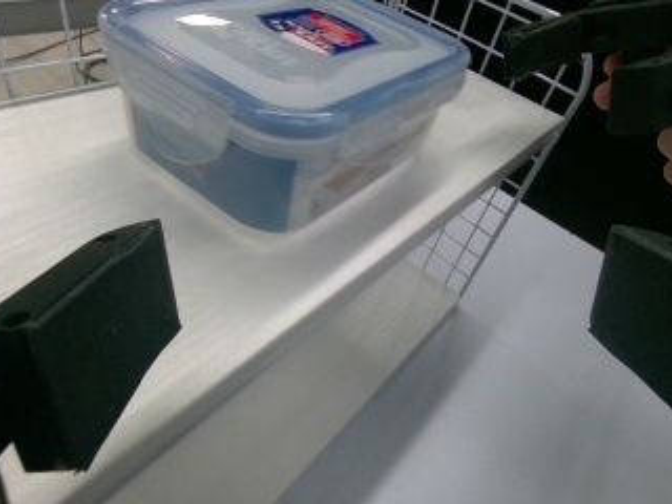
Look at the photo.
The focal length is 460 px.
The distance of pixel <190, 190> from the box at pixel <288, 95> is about 5.8 centimeters.
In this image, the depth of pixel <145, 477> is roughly 26.5 centimeters.
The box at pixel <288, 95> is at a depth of 13.3 centimeters.
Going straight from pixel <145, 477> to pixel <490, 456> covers 23.5 centimeters.
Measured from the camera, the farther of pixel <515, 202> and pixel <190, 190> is pixel <515, 202>.
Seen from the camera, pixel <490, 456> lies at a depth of 33.2 centimeters.
